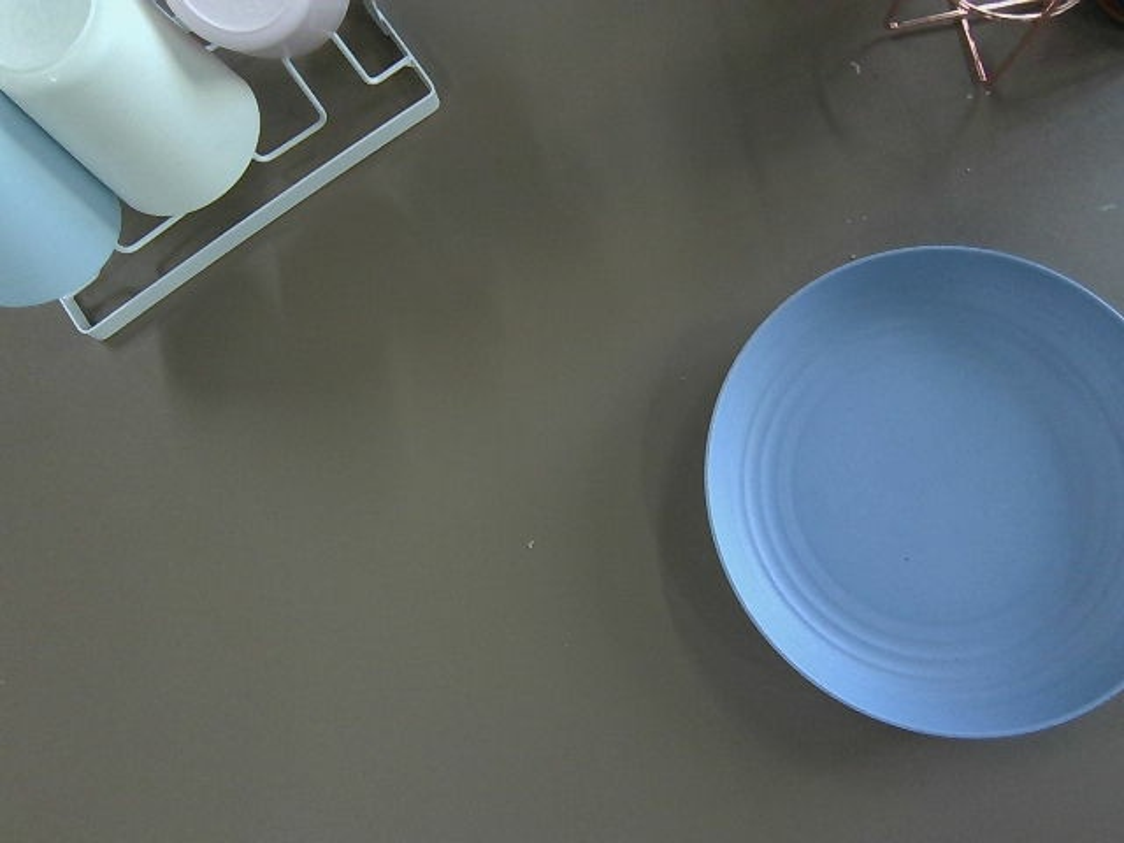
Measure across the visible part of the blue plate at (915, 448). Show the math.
Physical span ≈ 22.3 cm
Edge pixels: (915, 250), (915, 729)
Apparent span = 729 − 250 = 479 px
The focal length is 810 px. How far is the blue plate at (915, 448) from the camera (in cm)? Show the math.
Depth = focal length × physical span ÷ apparent span = 810 × 22.3 ÷ 479 = 37.7 cm
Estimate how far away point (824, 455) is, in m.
0.40
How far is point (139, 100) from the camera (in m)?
0.31
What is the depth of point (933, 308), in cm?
40.6
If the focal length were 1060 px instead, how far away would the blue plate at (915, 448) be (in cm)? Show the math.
Depth = focal length × physical span ÷ apparent span = 1060 × 22.3 ÷ 479 = 49.3 cm
